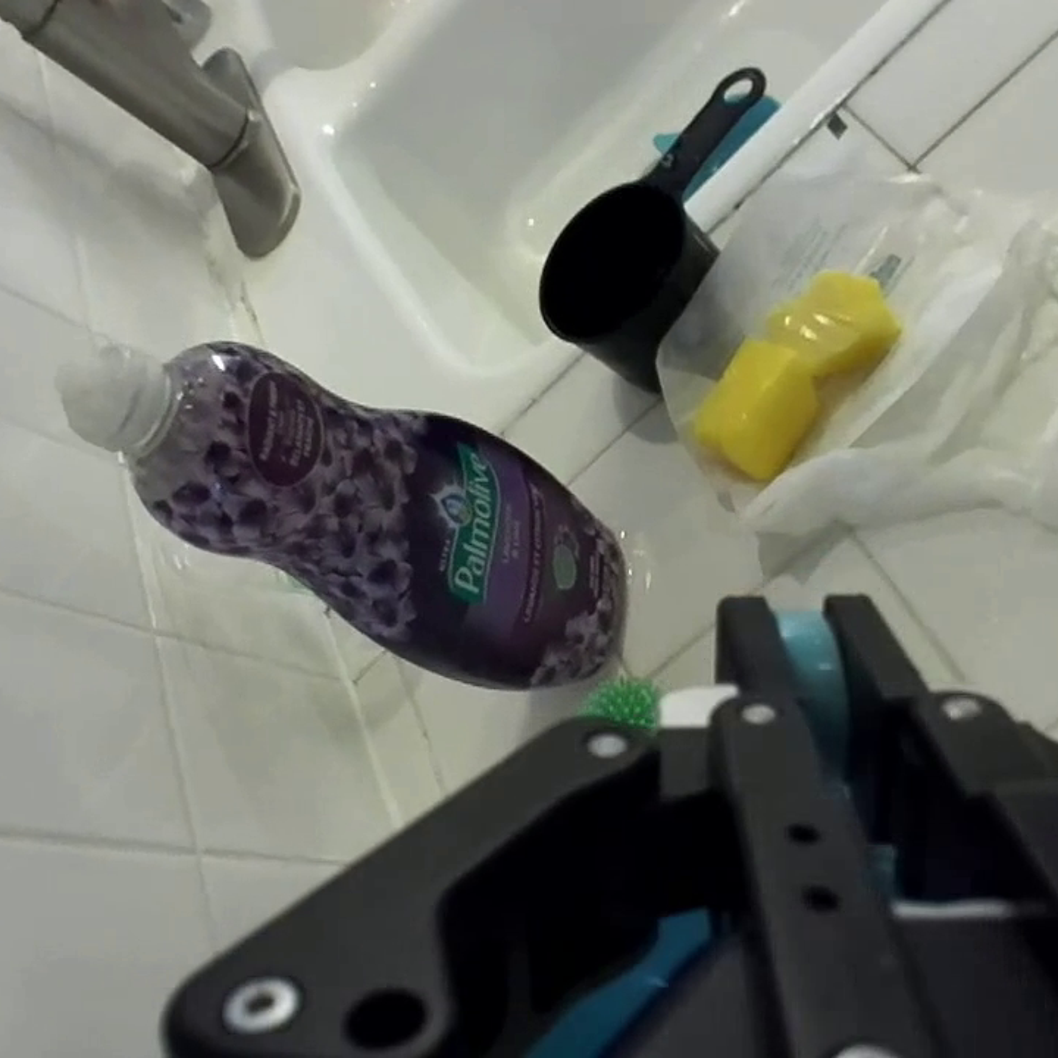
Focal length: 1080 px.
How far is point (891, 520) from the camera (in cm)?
40.9
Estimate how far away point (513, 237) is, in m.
0.87
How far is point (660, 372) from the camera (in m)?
0.45
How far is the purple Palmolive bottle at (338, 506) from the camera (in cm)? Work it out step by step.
Physical span: about 6.8 cm
Endpoints: (299, 582), (391, 408)
Span in pixels = sqrt((391 - 299)^2 + (582 - 408)^2) = 197 px
Depth = focal length * physical span / span in pixels = 1080 * 6.8 / 197 = 37.3 cm
